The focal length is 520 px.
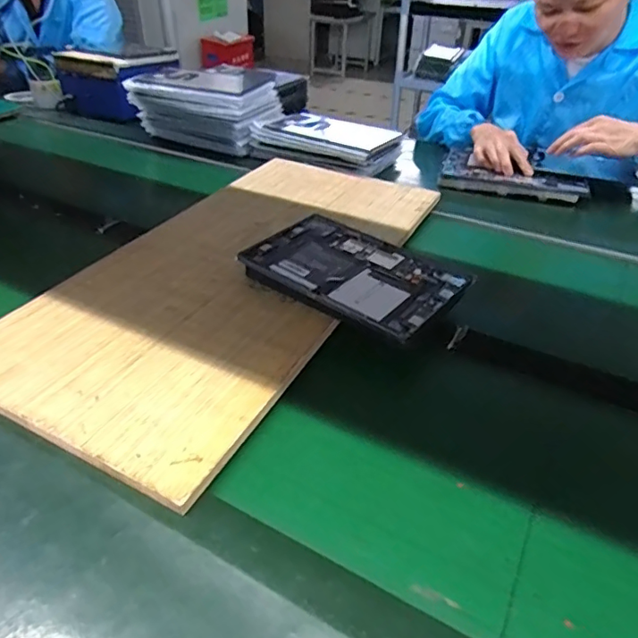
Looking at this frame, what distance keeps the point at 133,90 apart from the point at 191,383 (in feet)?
2.671

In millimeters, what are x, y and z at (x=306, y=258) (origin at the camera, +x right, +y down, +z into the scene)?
(-17, -78, 670)

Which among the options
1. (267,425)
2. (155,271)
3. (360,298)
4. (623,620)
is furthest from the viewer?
(155,271)

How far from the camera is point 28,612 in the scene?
0.362 meters

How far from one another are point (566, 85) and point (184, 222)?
80.2 cm

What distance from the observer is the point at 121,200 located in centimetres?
119.9

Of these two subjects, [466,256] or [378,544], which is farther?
[466,256]

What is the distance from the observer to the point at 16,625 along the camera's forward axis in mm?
355

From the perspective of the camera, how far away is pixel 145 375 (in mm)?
525

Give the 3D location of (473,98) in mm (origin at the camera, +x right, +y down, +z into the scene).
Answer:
(337, -483, 1147)

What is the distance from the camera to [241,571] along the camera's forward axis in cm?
38.4

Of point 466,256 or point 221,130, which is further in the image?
point 221,130

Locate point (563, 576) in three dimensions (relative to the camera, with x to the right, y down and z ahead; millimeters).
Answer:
(185, 196, 401)

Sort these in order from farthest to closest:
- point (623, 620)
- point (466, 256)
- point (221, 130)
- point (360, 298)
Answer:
point (221, 130) > point (466, 256) > point (360, 298) > point (623, 620)

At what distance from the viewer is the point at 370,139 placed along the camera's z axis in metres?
1.131

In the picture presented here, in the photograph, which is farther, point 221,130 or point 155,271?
point 221,130

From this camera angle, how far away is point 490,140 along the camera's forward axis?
100.6 centimetres

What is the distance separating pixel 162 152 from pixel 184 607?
1006 millimetres

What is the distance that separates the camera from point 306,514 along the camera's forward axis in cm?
42.9

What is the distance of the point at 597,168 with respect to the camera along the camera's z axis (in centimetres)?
106.2

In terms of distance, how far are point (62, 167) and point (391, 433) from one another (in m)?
1.023

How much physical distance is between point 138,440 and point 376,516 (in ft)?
0.717

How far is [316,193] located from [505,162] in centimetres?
36.3
